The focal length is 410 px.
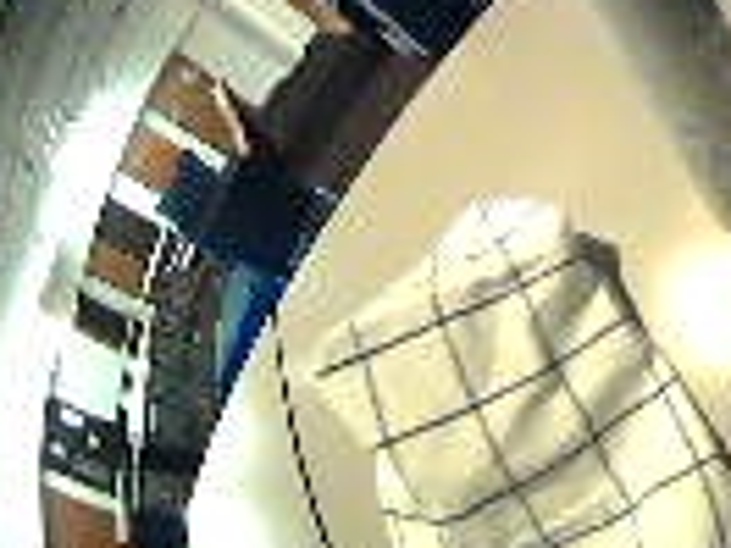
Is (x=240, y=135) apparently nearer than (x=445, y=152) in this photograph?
No

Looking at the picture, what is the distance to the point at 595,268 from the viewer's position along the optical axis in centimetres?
26.4

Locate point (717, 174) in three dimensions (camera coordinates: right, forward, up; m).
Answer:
(0.166, 0.148, 0.044)

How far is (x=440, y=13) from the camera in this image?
95.58 inches

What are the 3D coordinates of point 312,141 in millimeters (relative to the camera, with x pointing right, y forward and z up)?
(-627, 4682, 1371)

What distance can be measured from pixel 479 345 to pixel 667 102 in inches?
7.25

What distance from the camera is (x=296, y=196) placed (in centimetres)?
195.1

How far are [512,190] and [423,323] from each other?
0.211 m

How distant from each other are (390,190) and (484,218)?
32.3 cm

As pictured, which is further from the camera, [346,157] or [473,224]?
[346,157]

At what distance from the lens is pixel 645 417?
0.220 metres

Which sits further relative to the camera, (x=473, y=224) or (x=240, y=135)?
(x=240, y=135)

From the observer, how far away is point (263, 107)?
18.505 feet

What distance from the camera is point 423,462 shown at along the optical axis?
0.250m

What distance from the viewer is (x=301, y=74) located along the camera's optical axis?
17.403 feet

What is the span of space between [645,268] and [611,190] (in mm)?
82

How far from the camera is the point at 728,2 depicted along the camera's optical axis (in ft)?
0.744

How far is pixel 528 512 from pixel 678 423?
10.6 cm

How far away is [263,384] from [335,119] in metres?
3.961

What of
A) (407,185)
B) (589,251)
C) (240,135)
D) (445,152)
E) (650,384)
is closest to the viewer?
(650,384)

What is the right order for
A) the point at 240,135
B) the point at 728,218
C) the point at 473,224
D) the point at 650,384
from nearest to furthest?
the point at 728,218
the point at 650,384
the point at 473,224
the point at 240,135

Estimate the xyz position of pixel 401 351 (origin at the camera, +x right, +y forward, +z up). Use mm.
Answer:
(21, 278, -48)

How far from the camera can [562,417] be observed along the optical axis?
0.770 ft
